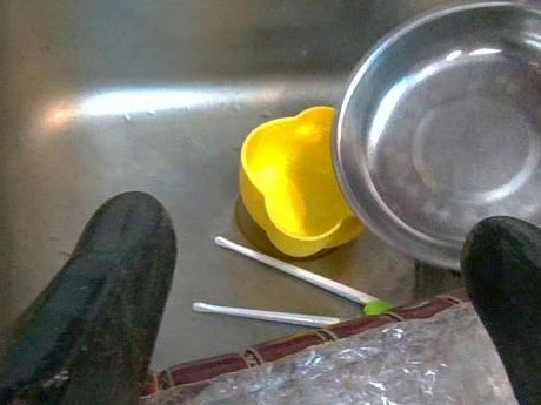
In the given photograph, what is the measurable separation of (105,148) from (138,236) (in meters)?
0.310

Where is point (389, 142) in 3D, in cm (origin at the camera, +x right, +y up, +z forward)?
(7.5, 3.8, 29.7)

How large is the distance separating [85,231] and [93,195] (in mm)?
273

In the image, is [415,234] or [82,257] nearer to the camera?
[82,257]

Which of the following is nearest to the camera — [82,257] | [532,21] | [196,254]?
[82,257]

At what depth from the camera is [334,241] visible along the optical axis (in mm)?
307

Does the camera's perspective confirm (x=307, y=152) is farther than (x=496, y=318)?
Yes

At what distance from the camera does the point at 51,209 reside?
316 millimetres

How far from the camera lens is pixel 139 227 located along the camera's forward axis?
88 millimetres

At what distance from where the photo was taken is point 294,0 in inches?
15.33

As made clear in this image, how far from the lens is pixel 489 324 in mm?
92

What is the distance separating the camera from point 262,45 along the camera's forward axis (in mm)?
411

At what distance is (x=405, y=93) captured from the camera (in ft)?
0.979

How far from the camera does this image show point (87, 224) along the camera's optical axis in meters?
0.089

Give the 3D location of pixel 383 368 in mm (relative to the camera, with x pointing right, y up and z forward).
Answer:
(27, -40, 112)

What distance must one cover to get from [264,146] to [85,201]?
132 millimetres

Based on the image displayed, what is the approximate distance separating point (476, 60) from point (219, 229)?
0.204 m

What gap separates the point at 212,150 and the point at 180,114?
0.048 metres

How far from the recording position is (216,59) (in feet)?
1.331

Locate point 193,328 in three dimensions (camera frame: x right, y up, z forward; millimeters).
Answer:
(-47, -77, 289)

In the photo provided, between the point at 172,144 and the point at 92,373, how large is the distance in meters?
0.338

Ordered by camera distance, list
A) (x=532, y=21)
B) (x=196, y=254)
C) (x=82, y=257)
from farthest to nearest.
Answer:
(x=196, y=254) → (x=532, y=21) → (x=82, y=257)

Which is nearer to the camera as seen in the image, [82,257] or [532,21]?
[82,257]
